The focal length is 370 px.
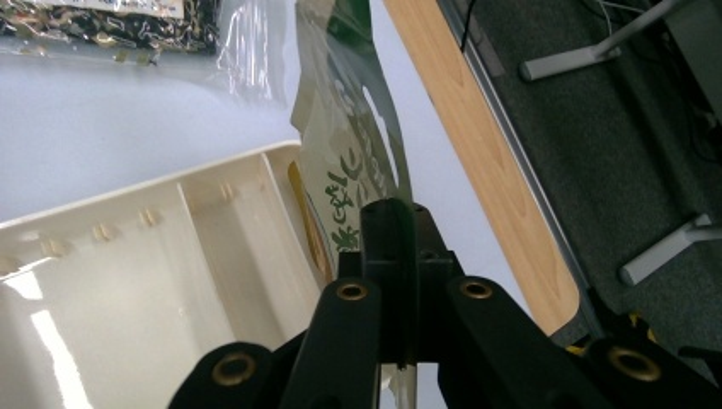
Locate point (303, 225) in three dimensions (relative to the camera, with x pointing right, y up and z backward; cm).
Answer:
(-4.1, -1.6, -27.1)

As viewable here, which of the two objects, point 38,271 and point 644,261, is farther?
point 644,261

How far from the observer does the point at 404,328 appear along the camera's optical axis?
78mm

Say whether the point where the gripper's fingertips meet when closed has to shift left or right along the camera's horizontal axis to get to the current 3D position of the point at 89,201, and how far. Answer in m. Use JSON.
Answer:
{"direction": "left", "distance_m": 0.147}

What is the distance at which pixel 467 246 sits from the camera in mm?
315

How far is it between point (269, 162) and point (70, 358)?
0.161m

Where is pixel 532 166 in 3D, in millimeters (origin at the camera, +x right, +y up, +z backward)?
(581, 129, -1251)

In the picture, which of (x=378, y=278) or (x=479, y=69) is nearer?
(x=378, y=278)

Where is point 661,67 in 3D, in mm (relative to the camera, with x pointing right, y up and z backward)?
(1295, 590, -1582)

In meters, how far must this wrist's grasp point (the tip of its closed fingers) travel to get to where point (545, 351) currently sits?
0.063

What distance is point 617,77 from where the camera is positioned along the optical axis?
1.478 meters

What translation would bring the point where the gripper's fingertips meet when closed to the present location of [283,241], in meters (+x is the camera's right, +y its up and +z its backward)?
(-0.063, -0.019, -0.150)

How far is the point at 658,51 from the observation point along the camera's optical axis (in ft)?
5.250

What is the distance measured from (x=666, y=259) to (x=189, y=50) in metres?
1.624

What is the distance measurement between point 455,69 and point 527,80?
1110 mm

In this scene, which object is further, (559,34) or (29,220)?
(559,34)

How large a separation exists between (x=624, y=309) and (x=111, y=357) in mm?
1495

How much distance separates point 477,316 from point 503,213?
317 millimetres

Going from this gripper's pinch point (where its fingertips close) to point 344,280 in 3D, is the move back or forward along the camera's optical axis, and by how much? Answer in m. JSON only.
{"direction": "back", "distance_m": 0.038}

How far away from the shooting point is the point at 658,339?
1272 mm

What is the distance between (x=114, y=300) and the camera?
0.223 meters

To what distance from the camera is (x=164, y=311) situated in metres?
0.230

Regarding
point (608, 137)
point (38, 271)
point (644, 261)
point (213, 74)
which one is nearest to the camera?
point (38, 271)

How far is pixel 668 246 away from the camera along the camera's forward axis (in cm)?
132.2

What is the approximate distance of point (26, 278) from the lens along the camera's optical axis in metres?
0.211

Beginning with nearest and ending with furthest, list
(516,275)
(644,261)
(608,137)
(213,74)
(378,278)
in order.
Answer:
(378,278) → (213,74) → (516,275) → (644,261) → (608,137)

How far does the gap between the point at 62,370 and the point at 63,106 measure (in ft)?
0.533
